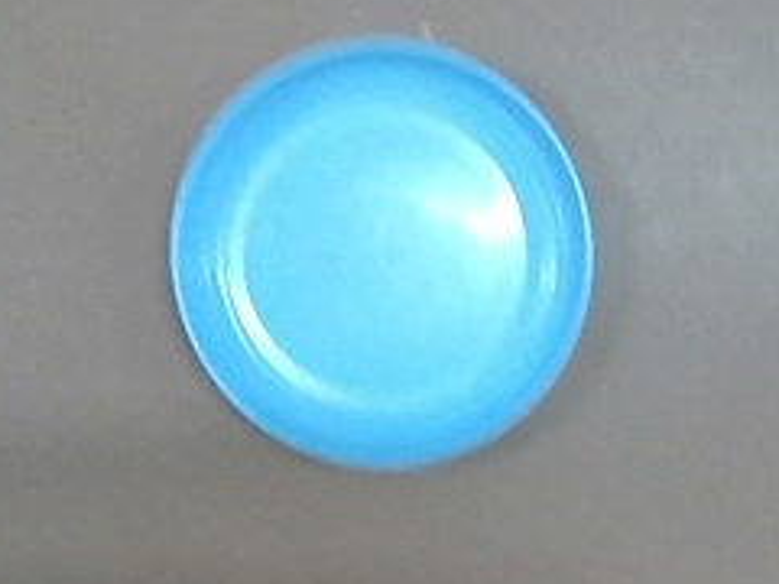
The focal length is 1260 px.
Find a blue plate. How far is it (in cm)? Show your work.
Position in the image: (381, 206)
Edges: (383, 40), (383, 465)
Span in pixels = 465 - 40 = 425 px
True span: about 19.9 cm
Distance = focal length * true span / span in pixels = 1260 * 19.9 / 425 = 59.0 cm
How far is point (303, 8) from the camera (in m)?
0.60
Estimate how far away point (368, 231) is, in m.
0.60
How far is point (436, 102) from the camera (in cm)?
59.1
